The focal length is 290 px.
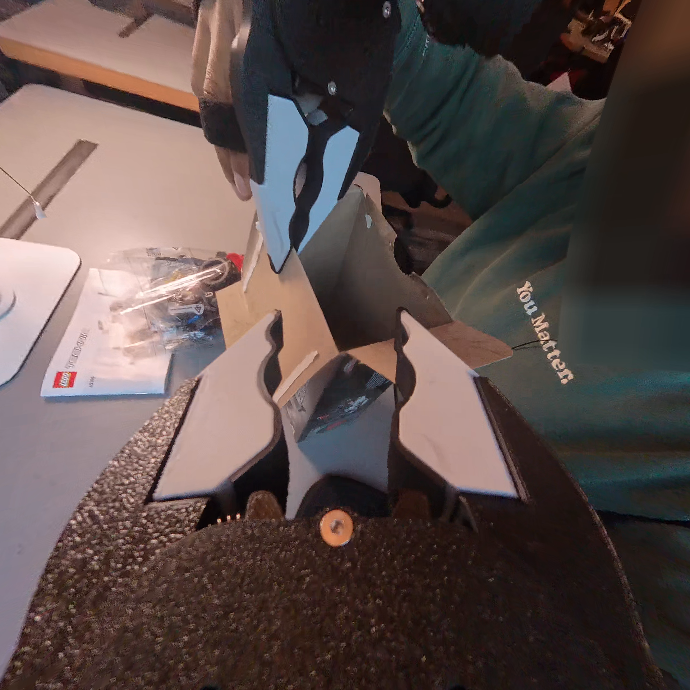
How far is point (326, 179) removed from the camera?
18.4 cm

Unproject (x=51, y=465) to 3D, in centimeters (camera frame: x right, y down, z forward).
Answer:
(-31.7, 13.0, 31.2)

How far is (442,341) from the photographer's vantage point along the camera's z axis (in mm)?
225

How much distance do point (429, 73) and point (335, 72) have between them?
0.822ft

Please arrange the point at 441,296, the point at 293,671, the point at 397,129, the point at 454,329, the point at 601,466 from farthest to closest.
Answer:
the point at 441,296, the point at 397,129, the point at 601,466, the point at 454,329, the point at 293,671

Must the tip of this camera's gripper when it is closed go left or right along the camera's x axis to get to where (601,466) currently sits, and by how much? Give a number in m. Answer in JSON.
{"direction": "right", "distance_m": 0.244}

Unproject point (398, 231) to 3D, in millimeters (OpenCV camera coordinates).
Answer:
(331, -706, 1808)

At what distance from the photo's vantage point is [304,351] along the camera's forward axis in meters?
0.182

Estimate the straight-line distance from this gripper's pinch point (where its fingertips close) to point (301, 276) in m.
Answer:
0.057

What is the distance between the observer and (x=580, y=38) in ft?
7.691

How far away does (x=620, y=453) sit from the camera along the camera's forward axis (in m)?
0.267

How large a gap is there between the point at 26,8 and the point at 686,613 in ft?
4.734

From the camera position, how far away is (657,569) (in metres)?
0.241

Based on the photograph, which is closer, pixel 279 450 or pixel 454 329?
pixel 279 450

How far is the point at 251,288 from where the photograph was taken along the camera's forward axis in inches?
10.27

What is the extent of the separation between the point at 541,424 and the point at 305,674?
1.169 feet

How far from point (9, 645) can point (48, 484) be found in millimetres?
126

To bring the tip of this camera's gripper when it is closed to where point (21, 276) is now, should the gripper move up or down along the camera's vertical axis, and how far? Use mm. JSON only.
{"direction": "up", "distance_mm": 79}

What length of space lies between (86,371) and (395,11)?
0.452m

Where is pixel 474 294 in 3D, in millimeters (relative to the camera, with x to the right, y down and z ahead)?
(184, -72, 413)

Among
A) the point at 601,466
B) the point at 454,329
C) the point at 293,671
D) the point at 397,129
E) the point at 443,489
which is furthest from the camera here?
the point at 397,129

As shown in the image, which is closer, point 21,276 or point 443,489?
point 443,489

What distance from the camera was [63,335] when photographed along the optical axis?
380 mm

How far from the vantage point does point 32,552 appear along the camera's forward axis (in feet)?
0.912

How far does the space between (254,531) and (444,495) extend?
40 millimetres

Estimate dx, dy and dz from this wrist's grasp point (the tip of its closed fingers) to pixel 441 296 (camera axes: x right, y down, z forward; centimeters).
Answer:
(15.7, -6.4, 31.9)
